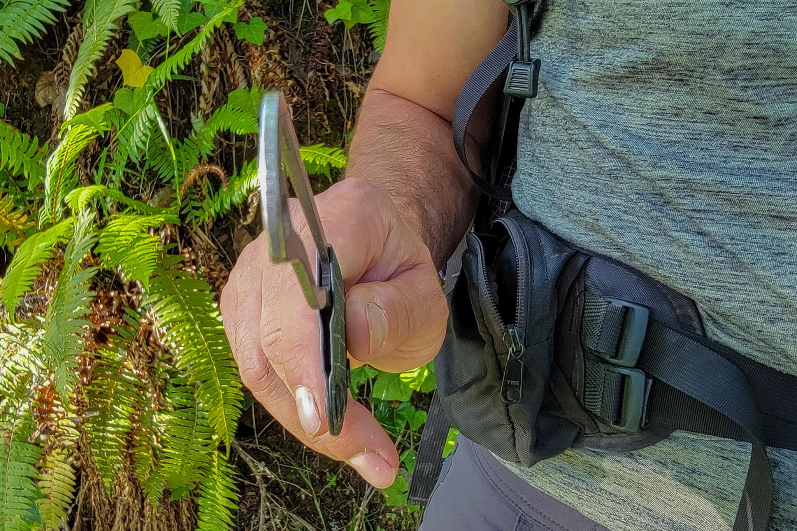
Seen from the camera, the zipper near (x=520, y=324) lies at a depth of 20.0 inches.
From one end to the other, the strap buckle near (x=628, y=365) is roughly 3.2 inches.
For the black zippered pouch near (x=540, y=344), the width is 6.4 inches.
